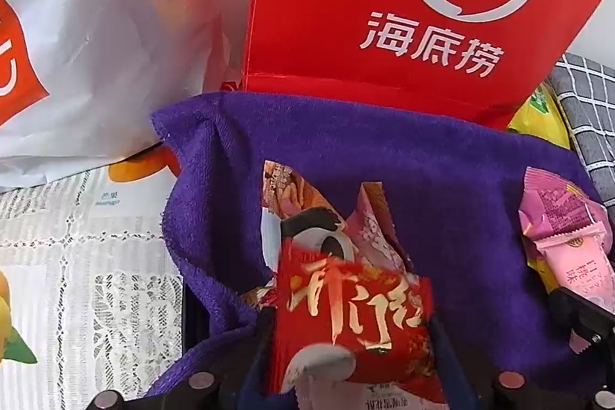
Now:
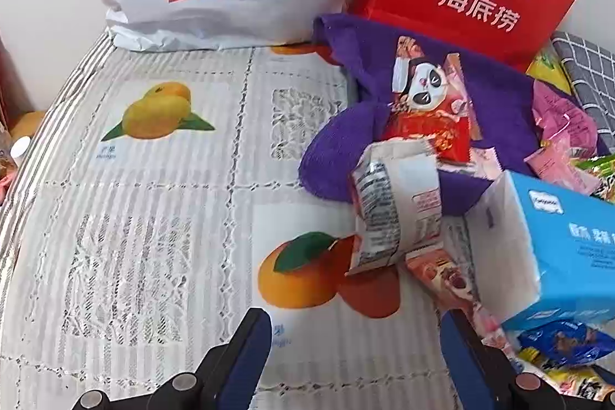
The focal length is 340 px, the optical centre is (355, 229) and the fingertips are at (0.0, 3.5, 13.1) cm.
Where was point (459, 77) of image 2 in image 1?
[382, 232]
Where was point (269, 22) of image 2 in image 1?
[81, 146]
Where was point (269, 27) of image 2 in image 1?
[88, 150]
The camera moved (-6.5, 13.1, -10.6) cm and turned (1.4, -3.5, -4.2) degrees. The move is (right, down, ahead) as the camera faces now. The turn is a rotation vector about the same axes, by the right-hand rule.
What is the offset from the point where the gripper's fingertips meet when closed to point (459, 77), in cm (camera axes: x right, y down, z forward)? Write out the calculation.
Match in image 1: (382, 232)
Lens distortion: too large to triangulate
Depth by eye ≈ 25.1 cm
Right of the camera ≈ 8.7 cm
Down from the camera ≈ -12.5 cm
Offset = (right, down, depth) − fingertips = (8.7, -12.5, 25.1) − (0.0, 3.5, 13.1) = (8.7, -16.0, 12.0) cm
Would the fingertips close on that exact spot? no
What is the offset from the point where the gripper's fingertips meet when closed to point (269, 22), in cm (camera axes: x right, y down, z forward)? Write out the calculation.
Match in image 1: (81, 146)
Lens distortion: too large to triangulate
Depth by eye ≈ 25.7 cm
Right of the camera ≈ -7.7 cm
Down from the camera ≈ -18.6 cm
Offset = (right, down, depth) − fingertips = (-7.7, -18.6, 25.7) − (0.0, 3.5, 13.1) = (-7.7, -22.1, 12.6) cm
Would the fingertips close on that exact spot? no
